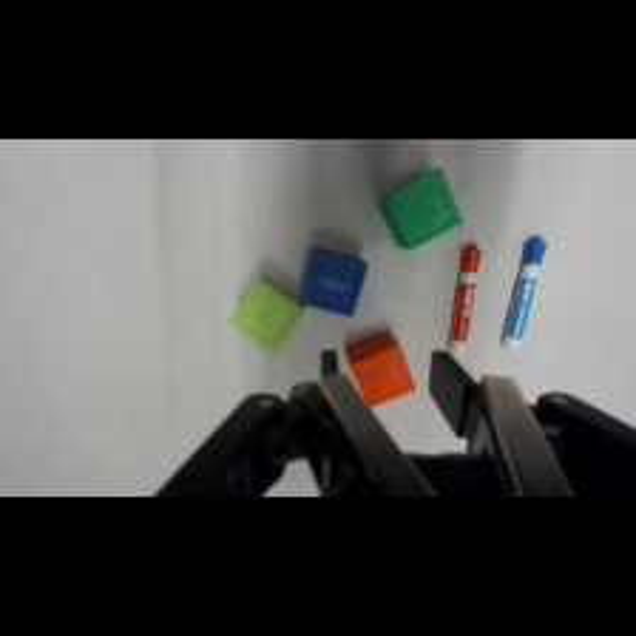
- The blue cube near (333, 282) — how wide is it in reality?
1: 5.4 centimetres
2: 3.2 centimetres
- 1: 5.4 centimetres
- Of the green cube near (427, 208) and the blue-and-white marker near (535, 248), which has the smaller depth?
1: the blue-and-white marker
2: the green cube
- 2: the green cube
